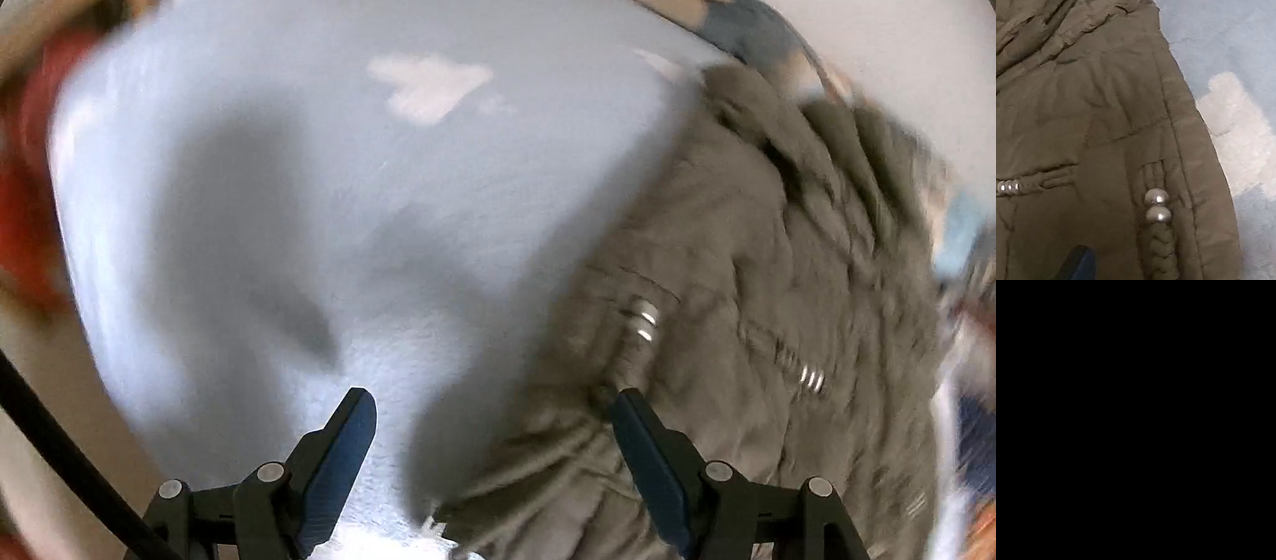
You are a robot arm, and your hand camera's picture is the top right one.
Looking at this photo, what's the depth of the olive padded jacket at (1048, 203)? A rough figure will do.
approx. 19 cm
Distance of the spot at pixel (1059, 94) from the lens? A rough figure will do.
approx. 25 cm
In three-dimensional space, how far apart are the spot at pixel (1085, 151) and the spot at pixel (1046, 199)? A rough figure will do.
approx. 4 cm
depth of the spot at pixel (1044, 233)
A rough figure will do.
approx. 17 cm
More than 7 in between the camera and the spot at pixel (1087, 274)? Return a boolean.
false
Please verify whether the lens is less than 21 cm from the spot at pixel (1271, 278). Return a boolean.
true
